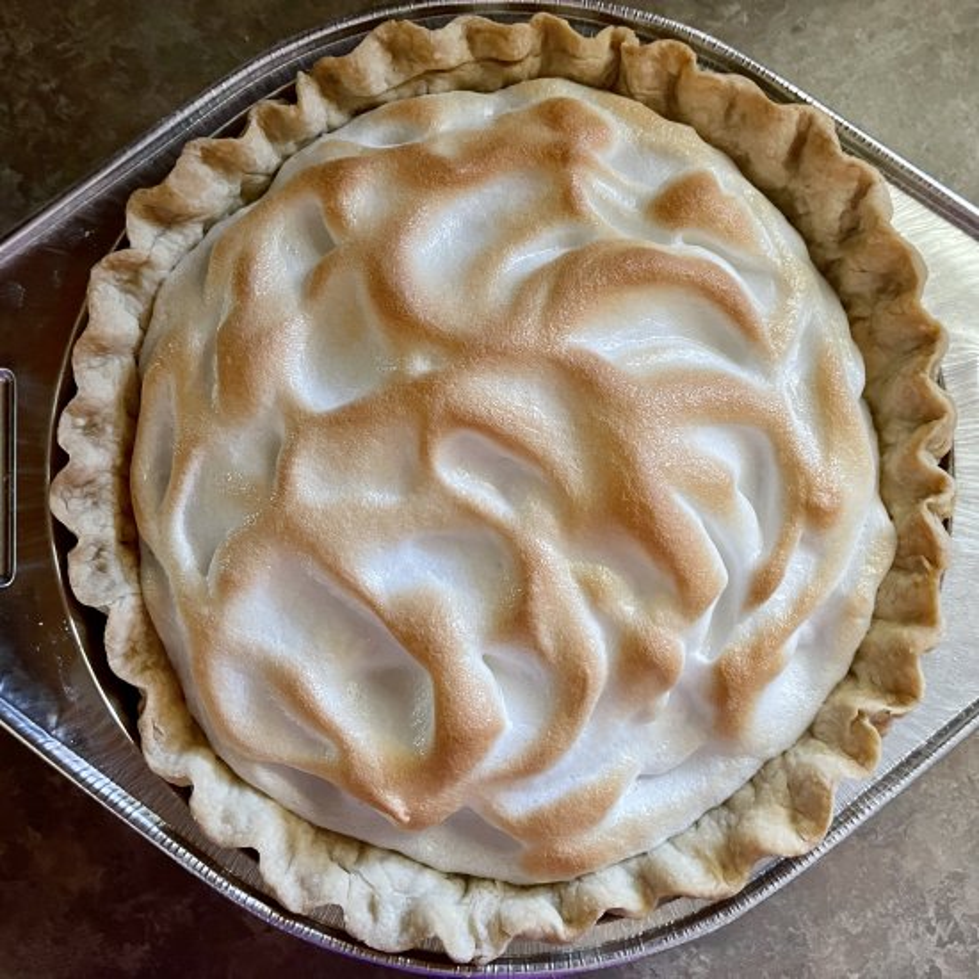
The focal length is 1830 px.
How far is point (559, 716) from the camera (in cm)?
47.0
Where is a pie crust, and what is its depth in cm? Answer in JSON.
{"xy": [892, 399], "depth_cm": 49.9}
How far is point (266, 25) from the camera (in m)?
0.58
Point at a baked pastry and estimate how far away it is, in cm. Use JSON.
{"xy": [508, 477], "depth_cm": 47.3}
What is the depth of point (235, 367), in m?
0.48
